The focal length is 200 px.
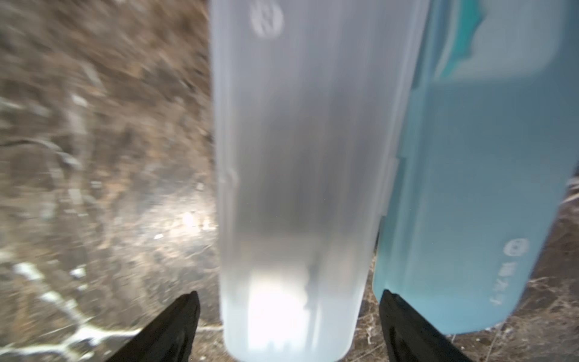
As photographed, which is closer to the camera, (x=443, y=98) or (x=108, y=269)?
(x=443, y=98)

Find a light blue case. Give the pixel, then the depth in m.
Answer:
(470,187), 0.095 m

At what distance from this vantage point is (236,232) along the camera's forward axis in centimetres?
11.7

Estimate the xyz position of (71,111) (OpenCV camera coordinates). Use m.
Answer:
(-0.102, -0.033, 0.096)

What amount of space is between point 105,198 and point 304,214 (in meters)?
0.11

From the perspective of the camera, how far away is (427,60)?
0.09 meters

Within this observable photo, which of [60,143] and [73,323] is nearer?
[60,143]

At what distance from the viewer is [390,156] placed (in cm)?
10.4

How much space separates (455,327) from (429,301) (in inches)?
0.96

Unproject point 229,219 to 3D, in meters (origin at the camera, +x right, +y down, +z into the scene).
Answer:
(-0.032, 0.017, 0.114)

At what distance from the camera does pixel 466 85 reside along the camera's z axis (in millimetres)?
84

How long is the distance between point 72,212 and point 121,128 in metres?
0.06

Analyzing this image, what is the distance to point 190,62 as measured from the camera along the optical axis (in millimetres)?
92

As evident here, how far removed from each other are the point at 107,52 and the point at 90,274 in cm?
11.8

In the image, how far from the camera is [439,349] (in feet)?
0.20

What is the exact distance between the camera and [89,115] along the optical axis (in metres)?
0.10

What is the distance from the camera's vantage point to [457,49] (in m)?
0.08

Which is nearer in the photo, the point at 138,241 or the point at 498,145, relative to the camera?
the point at 498,145
